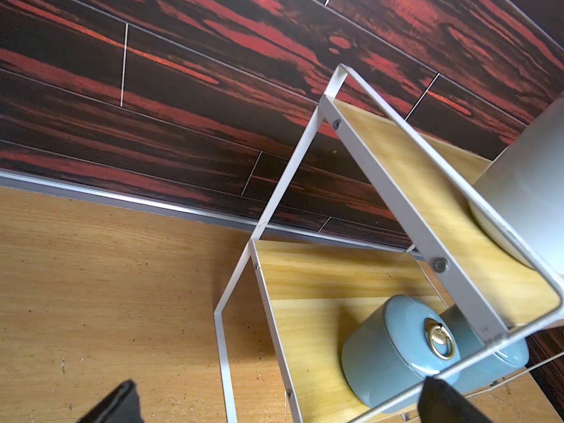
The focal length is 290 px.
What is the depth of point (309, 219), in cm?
66.2
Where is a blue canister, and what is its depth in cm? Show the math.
Position in the image: (400, 348)
Edges: (345, 375), (442, 319)
Apparent size = sqrt((442 - 345)**2 + (375 - 319)**2) = 112 px
Actual size ~ 9.6 cm
Depth = focal length * actual size / apparent size = 290 * 9.6 / 112 = 24.9 cm
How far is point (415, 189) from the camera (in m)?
0.19
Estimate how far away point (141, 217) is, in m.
0.51
